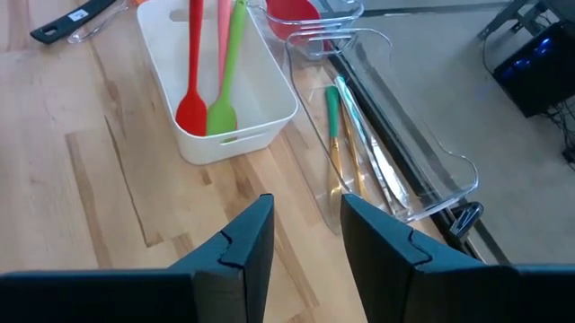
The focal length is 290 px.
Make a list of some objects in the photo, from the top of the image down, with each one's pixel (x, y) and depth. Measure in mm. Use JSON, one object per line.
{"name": "black handled utensil", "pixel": [55, 30], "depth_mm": 371}
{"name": "pink utensil", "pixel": [222, 41], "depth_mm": 374}
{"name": "white plastic bin", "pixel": [263, 100], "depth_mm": 399}
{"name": "red silicone spoon", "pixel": [191, 113], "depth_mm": 350}
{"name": "green silicone spatula", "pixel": [222, 117], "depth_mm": 361}
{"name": "gold utensil", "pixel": [347, 122], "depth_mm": 448}
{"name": "silver knife", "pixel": [384, 173], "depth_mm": 434}
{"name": "clear plastic tray", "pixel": [428, 178], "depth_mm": 439}
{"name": "gold utensil", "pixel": [332, 221], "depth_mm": 376}

